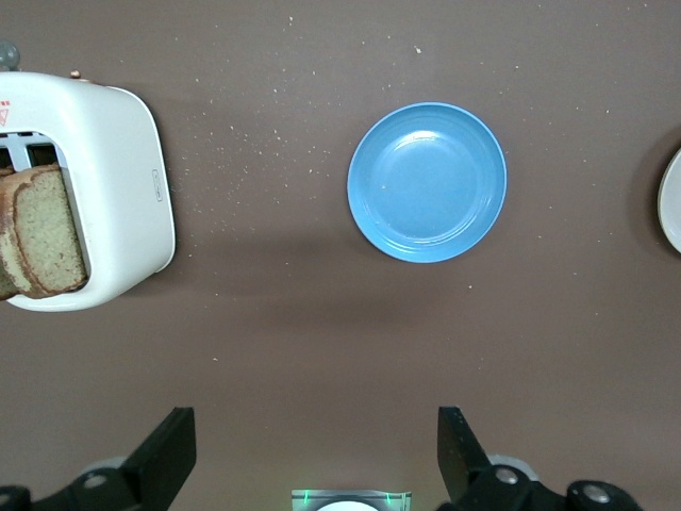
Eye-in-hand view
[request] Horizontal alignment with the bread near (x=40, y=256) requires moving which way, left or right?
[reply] Left
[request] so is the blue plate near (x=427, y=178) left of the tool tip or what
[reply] No
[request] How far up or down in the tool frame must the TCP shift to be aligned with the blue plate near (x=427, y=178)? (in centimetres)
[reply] Up 13.4 cm
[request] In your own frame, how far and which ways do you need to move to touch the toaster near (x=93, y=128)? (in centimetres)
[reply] Left 22.0 cm, up 16.3 cm, forward 22.4 cm
